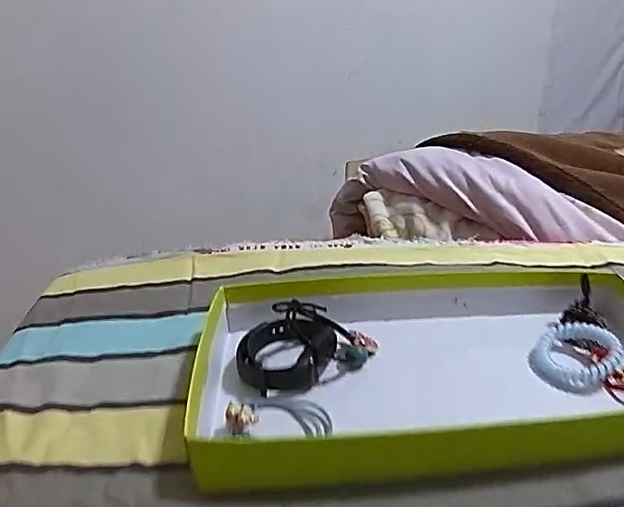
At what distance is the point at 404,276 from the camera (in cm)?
36.8

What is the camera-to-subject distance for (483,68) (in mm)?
1658

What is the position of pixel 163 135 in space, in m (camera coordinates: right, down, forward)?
(-0.341, -0.277, 1.255)

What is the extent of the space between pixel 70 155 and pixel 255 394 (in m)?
1.033

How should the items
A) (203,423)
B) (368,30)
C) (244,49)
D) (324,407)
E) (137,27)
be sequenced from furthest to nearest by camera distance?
(368,30)
(244,49)
(137,27)
(324,407)
(203,423)

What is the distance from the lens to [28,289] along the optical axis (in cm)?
119.1

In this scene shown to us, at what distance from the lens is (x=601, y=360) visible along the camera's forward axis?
30.3cm

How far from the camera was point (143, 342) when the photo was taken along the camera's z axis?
1.210 ft

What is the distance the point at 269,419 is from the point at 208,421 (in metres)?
0.032

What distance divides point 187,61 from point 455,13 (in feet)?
2.580

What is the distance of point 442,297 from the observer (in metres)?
0.371

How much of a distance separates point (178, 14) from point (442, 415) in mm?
1149

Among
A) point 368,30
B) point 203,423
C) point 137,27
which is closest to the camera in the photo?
point 203,423

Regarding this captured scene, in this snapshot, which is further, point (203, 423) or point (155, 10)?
point (155, 10)

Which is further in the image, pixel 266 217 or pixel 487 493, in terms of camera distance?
pixel 266 217

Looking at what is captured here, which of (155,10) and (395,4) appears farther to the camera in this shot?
(395,4)

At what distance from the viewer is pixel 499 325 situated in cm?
36.2

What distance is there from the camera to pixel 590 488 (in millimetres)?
226

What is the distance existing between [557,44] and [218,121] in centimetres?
122.5

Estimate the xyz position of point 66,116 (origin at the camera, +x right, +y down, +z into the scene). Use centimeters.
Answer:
(-53.0, -31.4, 112.5)

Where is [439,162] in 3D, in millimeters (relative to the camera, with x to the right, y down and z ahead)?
(164, -124, 740)

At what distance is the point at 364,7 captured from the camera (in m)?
1.386

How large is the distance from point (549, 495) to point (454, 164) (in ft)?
1.827
